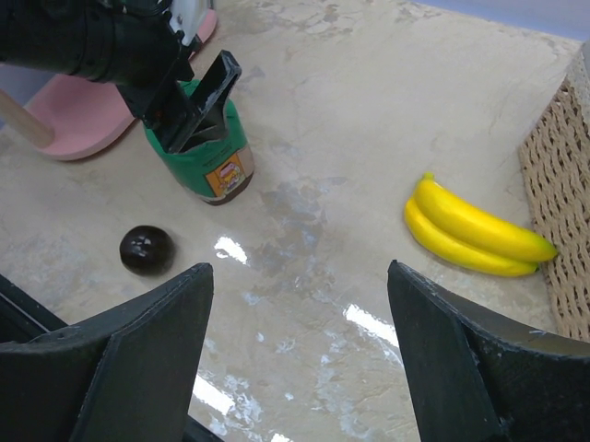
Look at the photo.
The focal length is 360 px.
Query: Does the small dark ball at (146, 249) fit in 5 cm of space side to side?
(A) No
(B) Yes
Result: A
